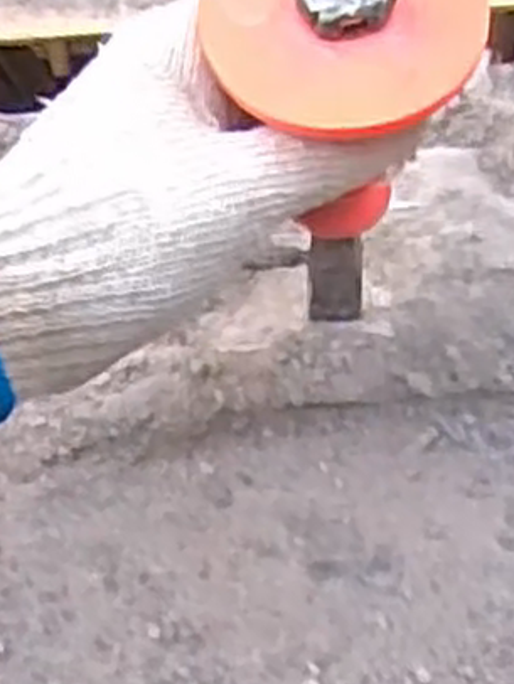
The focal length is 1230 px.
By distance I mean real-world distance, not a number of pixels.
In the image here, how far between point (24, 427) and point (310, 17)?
0.752ft

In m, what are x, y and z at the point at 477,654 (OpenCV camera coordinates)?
(0.087, 0.122, 0.471)

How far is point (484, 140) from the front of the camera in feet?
1.787

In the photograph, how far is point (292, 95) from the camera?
13.45 inches

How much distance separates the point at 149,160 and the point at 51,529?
210 mm

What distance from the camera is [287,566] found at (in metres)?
0.485

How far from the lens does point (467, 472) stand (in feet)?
1.581

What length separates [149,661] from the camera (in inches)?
19.01

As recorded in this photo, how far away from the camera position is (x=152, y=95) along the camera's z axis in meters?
0.347

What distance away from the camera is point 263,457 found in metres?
0.494

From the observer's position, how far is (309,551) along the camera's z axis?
485 mm

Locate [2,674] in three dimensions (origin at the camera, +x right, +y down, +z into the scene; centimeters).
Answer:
(-10.3, 13.5, 49.0)

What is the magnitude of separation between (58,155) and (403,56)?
0.097 m

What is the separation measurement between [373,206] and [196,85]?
9.1 centimetres

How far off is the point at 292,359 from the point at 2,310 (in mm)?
179

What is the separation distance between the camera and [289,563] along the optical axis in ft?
1.591

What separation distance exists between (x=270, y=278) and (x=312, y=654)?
0.520 feet

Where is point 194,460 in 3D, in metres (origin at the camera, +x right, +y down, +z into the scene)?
(-0.025, 0.048, 0.493)
